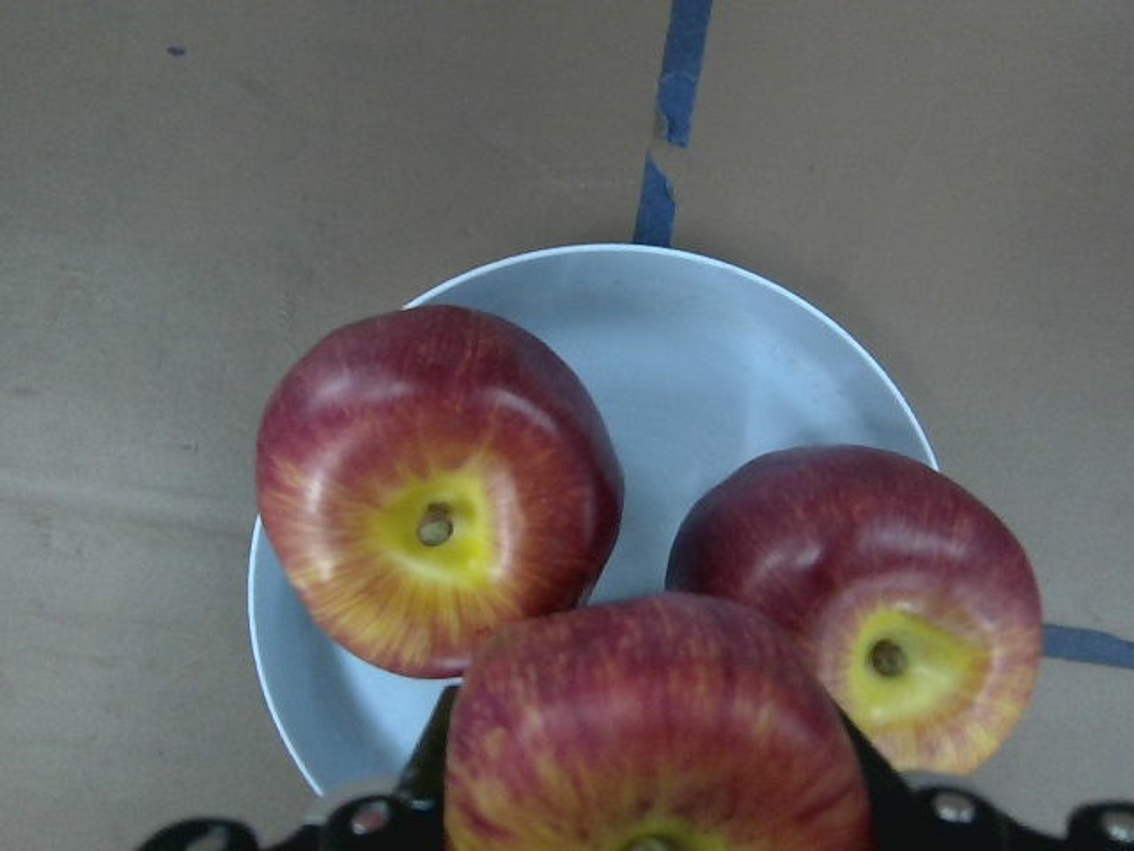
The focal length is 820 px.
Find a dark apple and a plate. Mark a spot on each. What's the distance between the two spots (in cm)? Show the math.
Dark apple: pixel (663, 722), depth: about 10.7 cm
Plate: pixel (711, 367), depth: about 21.5 cm
Offset in the image plane: about 5.8 cm
Depth offset = 21.5 - 10.7 = 10.8 cm
Total distance = sqrt(offset in the image plane^2 + depth offset^2) = sqrt(5.8^2 + 10.8^2) = 12.3 cm
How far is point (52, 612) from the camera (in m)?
0.226
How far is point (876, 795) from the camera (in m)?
0.111
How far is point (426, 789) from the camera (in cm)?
11.4
